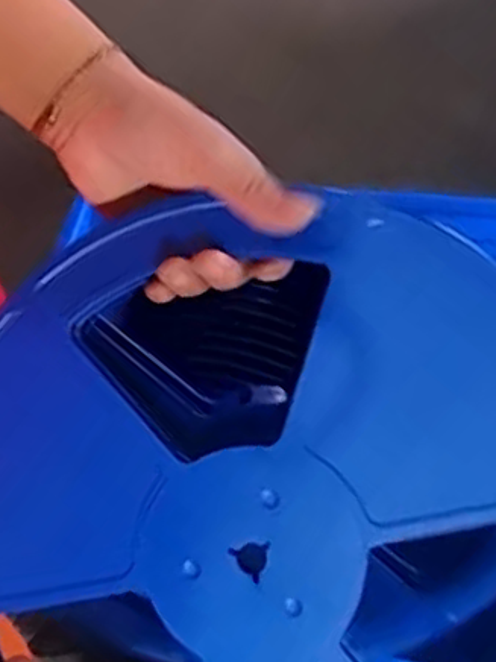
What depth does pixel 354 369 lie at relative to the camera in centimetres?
41.0

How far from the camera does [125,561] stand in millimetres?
416

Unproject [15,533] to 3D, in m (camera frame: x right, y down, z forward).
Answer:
(-0.108, 0.095, 0.424)

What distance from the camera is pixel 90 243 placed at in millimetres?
428

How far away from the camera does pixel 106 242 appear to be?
1.399ft

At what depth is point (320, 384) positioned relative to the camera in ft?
1.349

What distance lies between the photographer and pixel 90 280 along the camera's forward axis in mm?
427

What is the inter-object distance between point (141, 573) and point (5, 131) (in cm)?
80.1

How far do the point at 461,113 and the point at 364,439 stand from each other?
124.9 cm

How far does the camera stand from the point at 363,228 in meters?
0.405

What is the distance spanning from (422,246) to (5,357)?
19.7cm

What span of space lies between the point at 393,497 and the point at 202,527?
0.086m

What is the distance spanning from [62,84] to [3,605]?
237 millimetres

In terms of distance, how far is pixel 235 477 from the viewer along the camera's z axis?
0.410m

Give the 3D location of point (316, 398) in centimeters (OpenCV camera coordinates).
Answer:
(3.0, 3.0, 41.1)

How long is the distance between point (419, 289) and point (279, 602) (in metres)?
0.150

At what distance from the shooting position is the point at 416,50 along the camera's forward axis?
160.1 cm

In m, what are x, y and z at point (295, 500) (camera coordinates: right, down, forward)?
(0.021, 0.075, 0.405)
